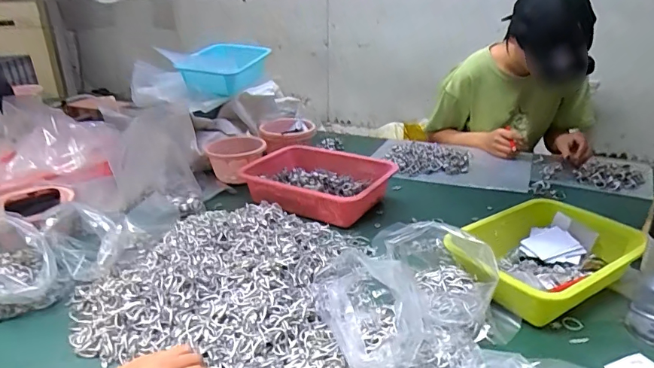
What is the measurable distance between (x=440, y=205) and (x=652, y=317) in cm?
47.7

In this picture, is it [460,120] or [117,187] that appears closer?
[117,187]

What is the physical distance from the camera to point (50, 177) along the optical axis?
0.863m

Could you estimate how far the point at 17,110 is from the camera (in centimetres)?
118.2

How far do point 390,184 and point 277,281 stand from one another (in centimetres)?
47.6

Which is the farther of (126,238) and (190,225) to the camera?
(126,238)

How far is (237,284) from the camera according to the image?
2.071 ft

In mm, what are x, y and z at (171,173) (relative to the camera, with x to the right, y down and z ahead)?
(-372, -25, 1048)

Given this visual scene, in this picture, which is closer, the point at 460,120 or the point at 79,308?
the point at 79,308

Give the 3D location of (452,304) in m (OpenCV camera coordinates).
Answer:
(0.165, 0.158, 0.585)

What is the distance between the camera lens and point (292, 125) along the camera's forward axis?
1.173 metres

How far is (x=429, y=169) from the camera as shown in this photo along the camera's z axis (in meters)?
1.096

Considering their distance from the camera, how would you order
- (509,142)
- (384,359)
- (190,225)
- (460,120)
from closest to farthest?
1. (384,359)
2. (190,225)
3. (509,142)
4. (460,120)

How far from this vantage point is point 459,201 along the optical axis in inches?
39.68

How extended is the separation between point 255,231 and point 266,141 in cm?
43.0

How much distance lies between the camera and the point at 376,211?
0.917 metres

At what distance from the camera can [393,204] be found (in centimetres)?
96.1

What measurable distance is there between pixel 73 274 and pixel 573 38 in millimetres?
1024

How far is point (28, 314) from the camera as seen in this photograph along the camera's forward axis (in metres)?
0.641

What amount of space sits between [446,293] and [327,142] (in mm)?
761

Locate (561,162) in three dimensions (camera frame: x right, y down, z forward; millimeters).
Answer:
(577, -54, 1102)

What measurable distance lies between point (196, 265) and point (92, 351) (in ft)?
0.553

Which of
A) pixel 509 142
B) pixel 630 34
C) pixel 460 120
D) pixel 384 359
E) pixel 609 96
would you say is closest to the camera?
pixel 384 359
